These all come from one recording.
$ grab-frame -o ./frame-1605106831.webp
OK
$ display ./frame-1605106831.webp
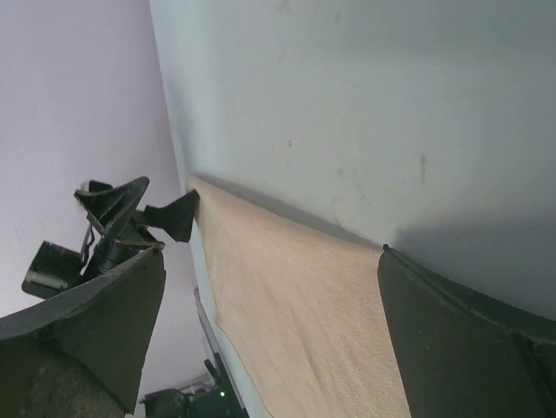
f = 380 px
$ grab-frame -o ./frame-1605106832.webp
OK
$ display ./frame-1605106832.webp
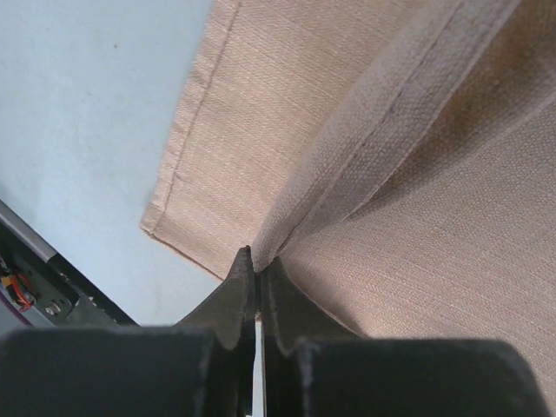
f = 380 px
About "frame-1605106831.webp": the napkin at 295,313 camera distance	26.3 centimetres.
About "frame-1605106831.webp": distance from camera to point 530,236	9.3 centimetres.
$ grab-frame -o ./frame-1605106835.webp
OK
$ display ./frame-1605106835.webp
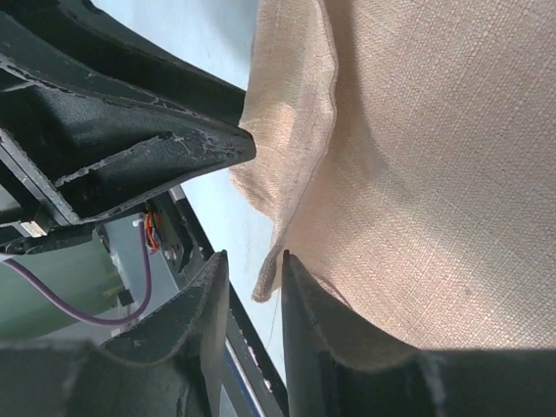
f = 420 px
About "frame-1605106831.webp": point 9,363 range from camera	6.0 centimetres.
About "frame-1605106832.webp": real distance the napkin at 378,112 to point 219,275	15.7 centimetres.
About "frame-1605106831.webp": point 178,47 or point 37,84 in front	Point 178,47.
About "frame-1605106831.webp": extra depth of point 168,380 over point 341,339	77.9 centimetres.
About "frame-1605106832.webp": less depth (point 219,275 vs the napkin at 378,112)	The napkin at 378,112.
